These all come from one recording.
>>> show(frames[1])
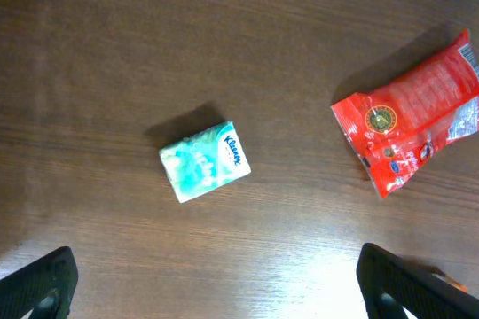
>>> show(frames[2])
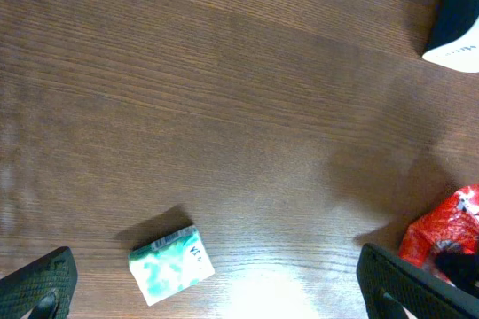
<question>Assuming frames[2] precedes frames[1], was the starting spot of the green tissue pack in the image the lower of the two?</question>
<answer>yes</answer>
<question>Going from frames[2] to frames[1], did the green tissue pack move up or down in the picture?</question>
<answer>up</answer>
